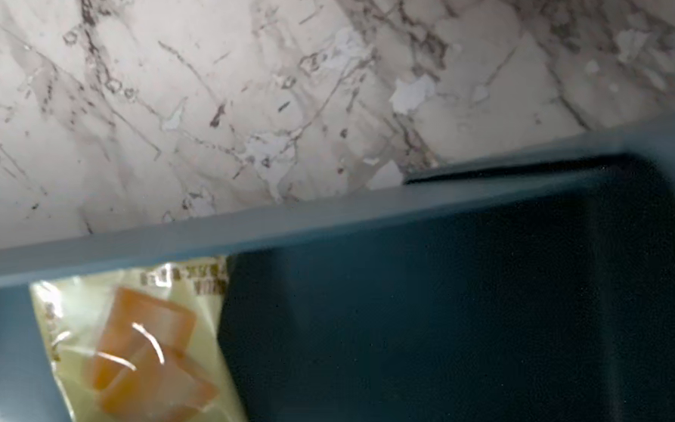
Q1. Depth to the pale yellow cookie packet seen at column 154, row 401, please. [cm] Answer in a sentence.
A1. In this image, the depth of the pale yellow cookie packet seen at column 154, row 401 is roughly 9.8 centimeters.

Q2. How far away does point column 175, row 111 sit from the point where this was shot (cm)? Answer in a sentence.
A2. Along the camera's viewing axis, point column 175, row 111 is 12.5 centimeters out.

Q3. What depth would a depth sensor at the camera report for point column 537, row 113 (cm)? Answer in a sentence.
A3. By my estimate, point column 537, row 113 is 16.3 centimeters from the camera.

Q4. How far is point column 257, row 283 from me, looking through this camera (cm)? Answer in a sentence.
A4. The camera is separated from point column 257, row 283 by 13.0 centimeters.

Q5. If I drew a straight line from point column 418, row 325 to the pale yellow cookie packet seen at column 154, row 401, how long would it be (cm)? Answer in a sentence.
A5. Point column 418, row 325 and the pale yellow cookie packet seen at column 154, row 401 are 7.4 centimeters apart.

